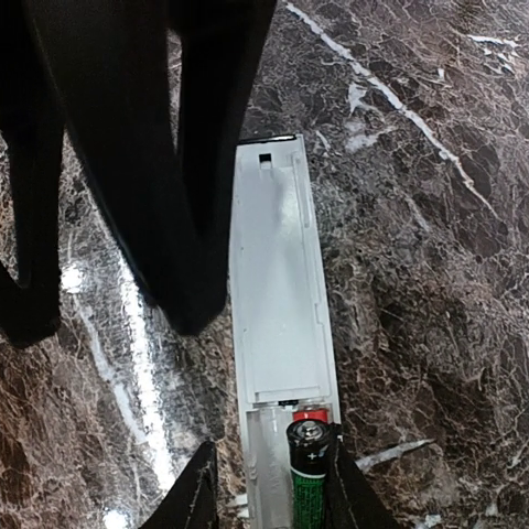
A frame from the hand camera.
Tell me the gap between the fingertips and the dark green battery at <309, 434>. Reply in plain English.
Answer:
The distance from the fingertips to the dark green battery is 2.5 cm.
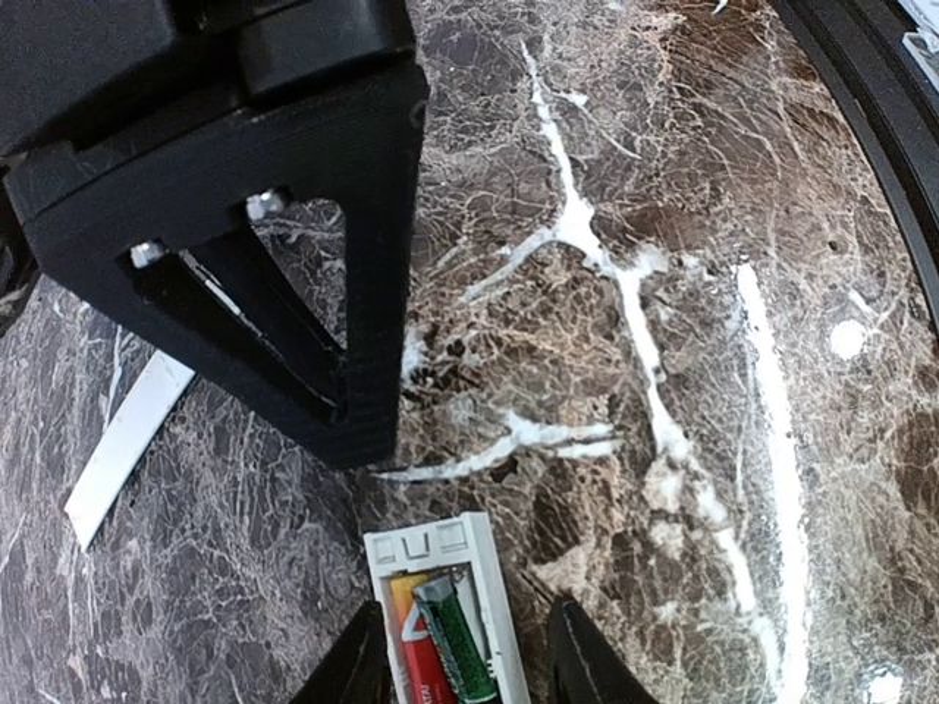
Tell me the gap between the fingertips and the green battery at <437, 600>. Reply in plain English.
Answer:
The distance from the fingertips to the green battery at <437, 600> is 2.0 cm.
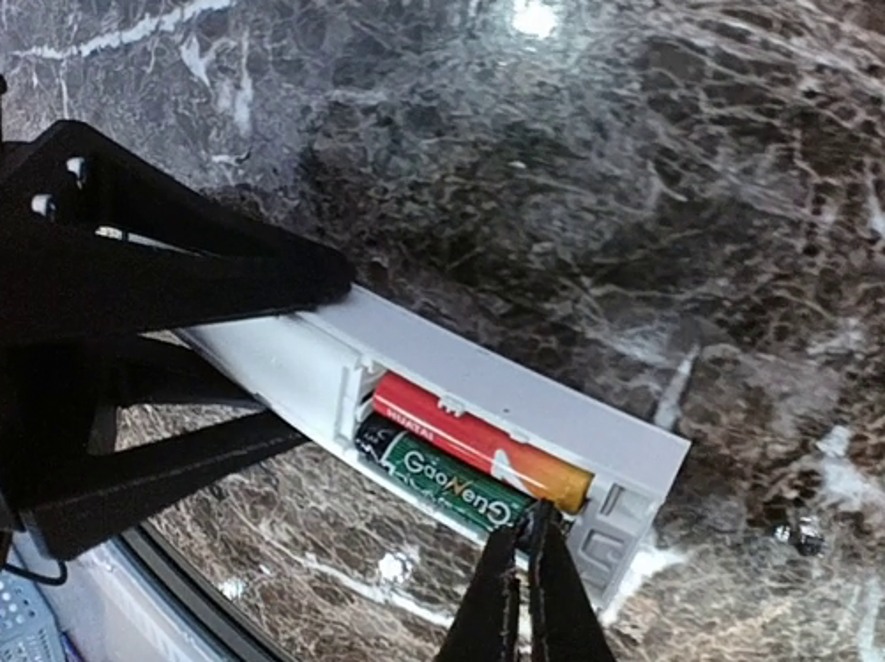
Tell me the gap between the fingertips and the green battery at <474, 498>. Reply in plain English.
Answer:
The distance from the fingertips to the green battery at <474, 498> is 1.3 cm.
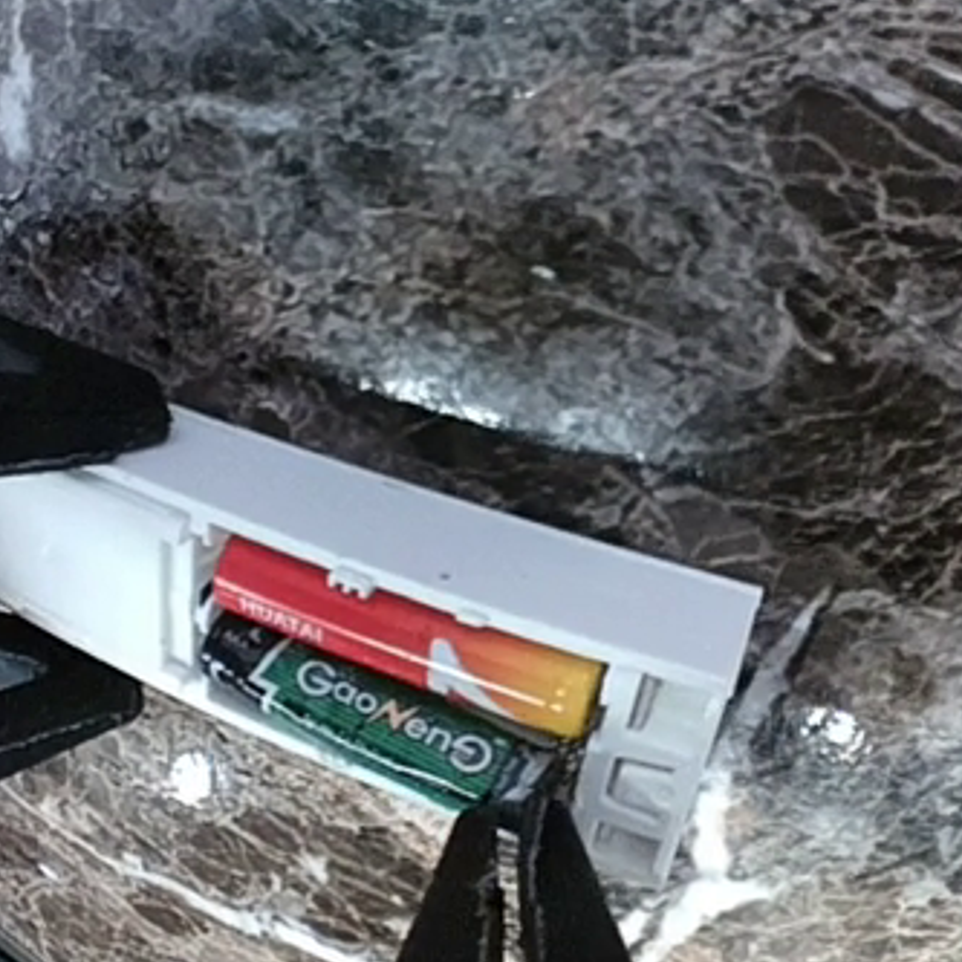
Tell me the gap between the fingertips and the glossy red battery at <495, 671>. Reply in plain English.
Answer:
The distance from the fingertips to the glossy red battery at <495, 671> is 2.0 cm.
